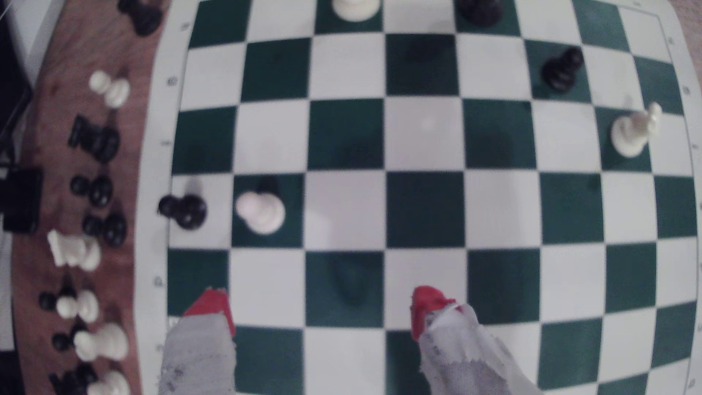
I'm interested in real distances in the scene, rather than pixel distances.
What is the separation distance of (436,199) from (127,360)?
0.627 feet

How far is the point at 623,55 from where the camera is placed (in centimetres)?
21.3

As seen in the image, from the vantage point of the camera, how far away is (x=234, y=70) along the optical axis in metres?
0.23

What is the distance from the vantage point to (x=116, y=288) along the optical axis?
0.699ft

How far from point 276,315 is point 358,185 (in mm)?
73

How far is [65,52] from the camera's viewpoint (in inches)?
9.42

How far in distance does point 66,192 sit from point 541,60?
29.3 cm

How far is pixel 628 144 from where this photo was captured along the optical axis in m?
0.20

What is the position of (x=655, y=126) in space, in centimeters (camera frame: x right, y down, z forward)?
(13.8, -3.9, 17.1)

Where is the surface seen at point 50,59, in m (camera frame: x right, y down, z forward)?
(-0.247, -0.115, 0.240)

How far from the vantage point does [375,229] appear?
0.21 meters

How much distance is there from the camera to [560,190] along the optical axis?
0.676ft

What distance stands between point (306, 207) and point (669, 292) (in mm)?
206

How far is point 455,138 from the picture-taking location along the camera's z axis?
8.36 inches

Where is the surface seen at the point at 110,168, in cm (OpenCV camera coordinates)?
(-15.1, -2.3, 22.3)

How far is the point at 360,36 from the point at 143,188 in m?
0.14

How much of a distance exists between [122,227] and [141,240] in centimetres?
1.4

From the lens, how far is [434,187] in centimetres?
21.0
